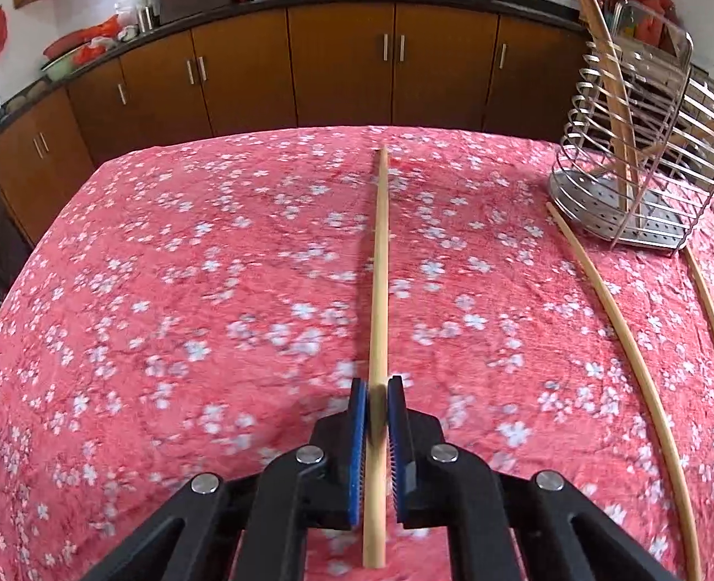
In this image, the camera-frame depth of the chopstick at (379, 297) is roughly 15 centimetres.
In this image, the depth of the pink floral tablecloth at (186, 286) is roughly 17 centimetres.
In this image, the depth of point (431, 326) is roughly 15 centimetres.
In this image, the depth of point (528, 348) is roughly 14 centimetres.
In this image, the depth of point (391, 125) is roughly 123 centimetres.
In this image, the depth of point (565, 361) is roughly 13 centimetres.
